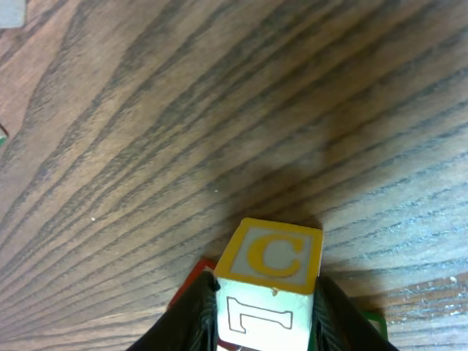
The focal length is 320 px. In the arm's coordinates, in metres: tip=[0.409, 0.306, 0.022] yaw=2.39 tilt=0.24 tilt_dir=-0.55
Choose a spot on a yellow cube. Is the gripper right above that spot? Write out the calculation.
Yellow cube: pixel (268, 264)
Spot straight below the gripper: (272, 290)
Error right in the image: about -0.001 m
Error up in the image: about 0.007 m
Image right, in the arm's axes = (cos(yaw), sin(yaw)) = (cos(2.39), sin(2.39)) = (-0.731, 0.683)
Image up, in the arm's axes = (-sin(yaw), cos(yaw)) = (-0.683, -0.731)
Move = error right * image right + error up * image up = -0.001 * (-0.731, 0.683) + 0.007 * (-0.683, -0.731) = (-0.004, -0.006) m
Goal = tip + move = (0.409, 0.306) + (-0.004, -0.006) = (0.405, 0.300) m
Distance to move = sqrt((-0.004)^2 + (-0.006)^2) = 0.007 m
Lined up (within 0.02 m)? 0.007 < 0.02, so yes
